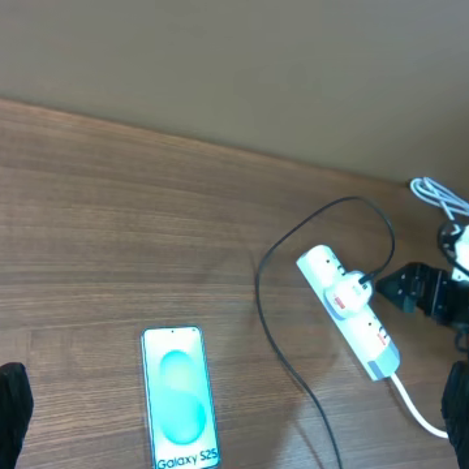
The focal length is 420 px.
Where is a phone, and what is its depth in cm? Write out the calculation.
Pixel: (179, 395)
Endpoints: (148, 402), (210, 394)
Apparent span = √((210 − 148)² + (402 − 394)²) = 63 px
Physical span ≈ 6.8 cm
Distance from the camera = focal length × physical span / apparent span = 420 × 6.8 / 63 = 45.3 cm
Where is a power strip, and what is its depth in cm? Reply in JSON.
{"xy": [364, 332], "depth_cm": 59.5}
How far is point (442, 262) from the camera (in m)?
0.832
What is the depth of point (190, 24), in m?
0.467
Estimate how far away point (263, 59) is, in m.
0.530
